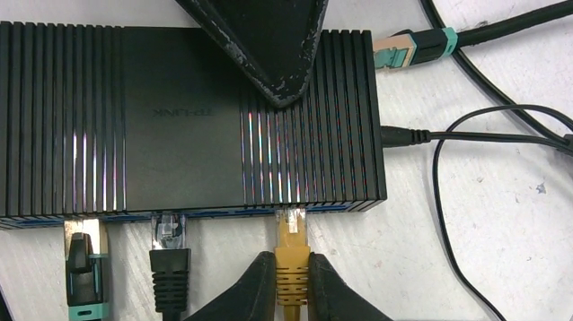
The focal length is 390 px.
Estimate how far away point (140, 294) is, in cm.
14.7
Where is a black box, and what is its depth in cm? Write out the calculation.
Pixel: (118, 125)
Endpoints: (168, 210), (173, 28)
Size in the image = sqrt((173 - 168)^2 + (210 - 28)^2) = 182 px
Actual size ≈ 6.4 cm
Distance from the camera = focal length * actual size / size in the image = 390 * 6.4 / 182 = 13.7 cm
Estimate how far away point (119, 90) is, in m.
0.131
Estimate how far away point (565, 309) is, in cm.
17.3
